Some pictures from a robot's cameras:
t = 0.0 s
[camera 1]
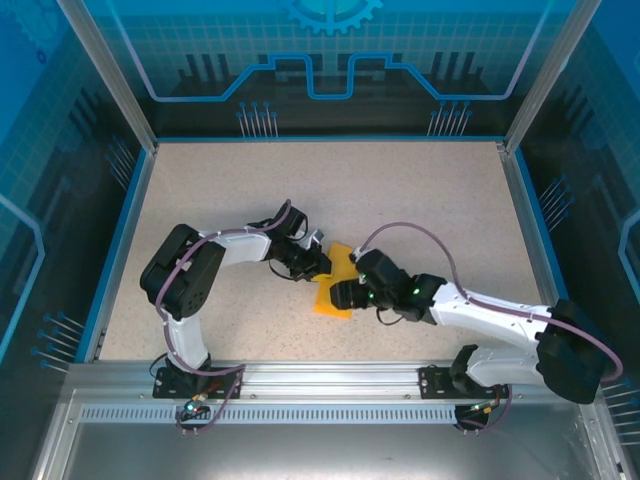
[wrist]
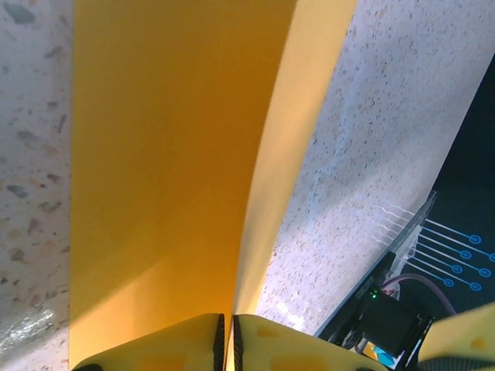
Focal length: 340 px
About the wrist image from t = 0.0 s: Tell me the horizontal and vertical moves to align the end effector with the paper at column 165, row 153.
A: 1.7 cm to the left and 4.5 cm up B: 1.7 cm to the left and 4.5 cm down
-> A
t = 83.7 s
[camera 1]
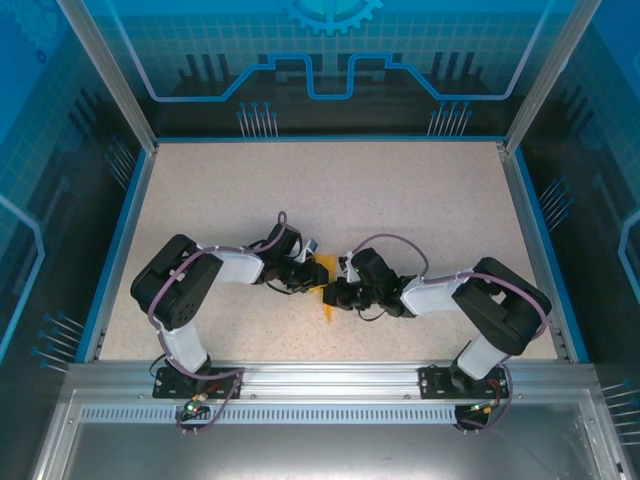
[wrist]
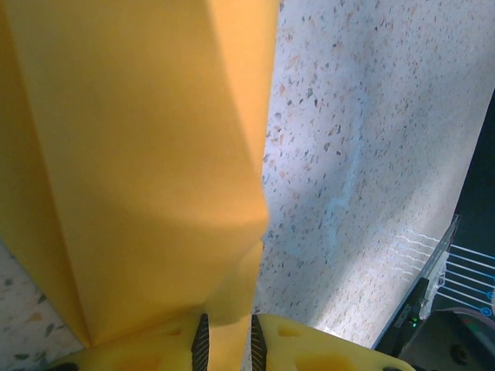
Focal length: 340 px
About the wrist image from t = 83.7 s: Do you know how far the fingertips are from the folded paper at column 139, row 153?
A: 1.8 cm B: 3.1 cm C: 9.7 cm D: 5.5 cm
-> D
